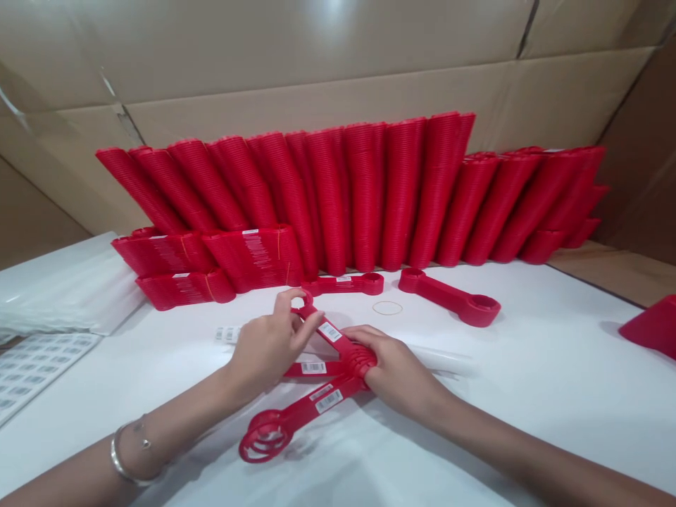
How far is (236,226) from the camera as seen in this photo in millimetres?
372

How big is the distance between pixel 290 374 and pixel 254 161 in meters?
0.384

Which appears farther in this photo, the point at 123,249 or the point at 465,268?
the point at 465,268

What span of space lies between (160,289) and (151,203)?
19.8 centimetres

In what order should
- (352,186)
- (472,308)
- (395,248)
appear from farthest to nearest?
1. (395,248)
2. (352,186)
3. (472,308)

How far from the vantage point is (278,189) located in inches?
13.99

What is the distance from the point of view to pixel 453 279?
45.3cm

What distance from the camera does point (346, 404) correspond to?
0.780 ft

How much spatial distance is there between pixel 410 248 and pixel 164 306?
1.650 ft

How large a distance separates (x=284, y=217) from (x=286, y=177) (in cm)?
9.1

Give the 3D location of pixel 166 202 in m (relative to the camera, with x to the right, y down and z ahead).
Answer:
(-0.288, -0.115, 0.339)

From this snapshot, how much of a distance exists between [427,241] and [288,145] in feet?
1.086

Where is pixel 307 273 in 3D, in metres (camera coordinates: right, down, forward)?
(-0.065, 0.054, 0.455)

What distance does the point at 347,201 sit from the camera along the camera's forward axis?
40.1cm

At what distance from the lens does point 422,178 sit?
384 millimetres

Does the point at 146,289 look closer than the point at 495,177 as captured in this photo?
Yes

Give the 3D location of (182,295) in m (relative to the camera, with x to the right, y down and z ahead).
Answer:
(-0.291, 0.105, 0.382)

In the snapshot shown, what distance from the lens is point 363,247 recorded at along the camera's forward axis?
454 mm

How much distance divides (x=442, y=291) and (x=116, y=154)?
21.87 inches

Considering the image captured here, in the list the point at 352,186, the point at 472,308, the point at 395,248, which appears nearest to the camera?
the point at 472,308

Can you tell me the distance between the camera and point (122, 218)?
50.8cm

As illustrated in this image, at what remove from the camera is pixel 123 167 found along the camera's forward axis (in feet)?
0.961
